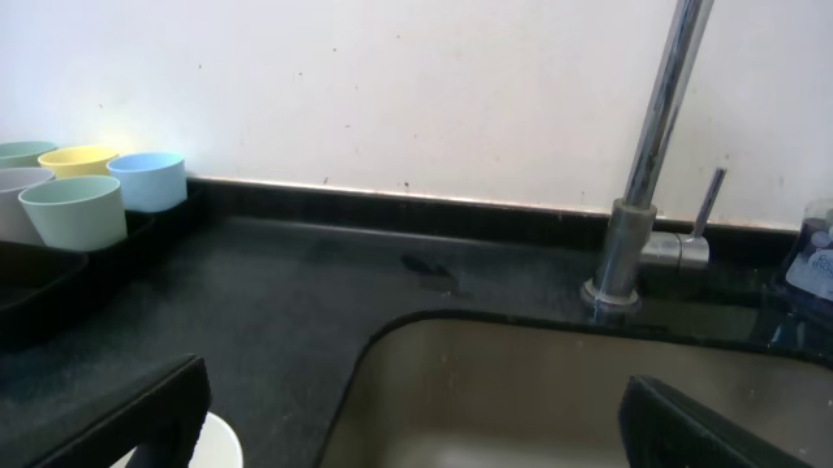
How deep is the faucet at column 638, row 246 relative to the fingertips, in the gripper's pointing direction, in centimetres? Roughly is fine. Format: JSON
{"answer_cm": 26}

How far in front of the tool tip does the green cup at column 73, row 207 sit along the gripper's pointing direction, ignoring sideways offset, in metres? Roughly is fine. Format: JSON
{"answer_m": 0.27}

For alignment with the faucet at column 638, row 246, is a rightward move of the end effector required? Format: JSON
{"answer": true}

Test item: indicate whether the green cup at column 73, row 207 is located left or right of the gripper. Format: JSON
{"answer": "left"}

